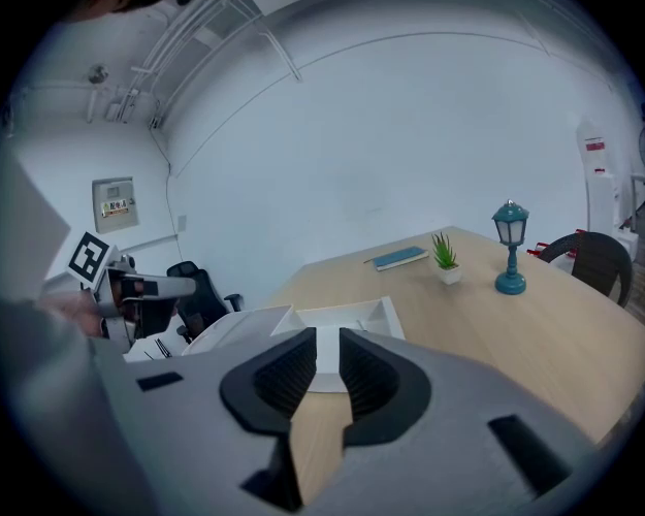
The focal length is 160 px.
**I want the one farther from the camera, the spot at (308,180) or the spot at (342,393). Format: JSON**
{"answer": "spot at (308,180)"}

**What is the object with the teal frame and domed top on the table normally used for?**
Giving light

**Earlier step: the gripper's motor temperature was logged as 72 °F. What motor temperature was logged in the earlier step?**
The logged motor temperature was 72 °F.

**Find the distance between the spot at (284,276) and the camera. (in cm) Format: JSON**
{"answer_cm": 121.9}

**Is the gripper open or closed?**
Open

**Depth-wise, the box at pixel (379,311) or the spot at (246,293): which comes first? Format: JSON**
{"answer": "box at pixel (379,311)"}

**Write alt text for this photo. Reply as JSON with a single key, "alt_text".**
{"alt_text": "Wide-angle view past a black gripper toward a wooden table in a white-walled room, with several items on the tabletop."}

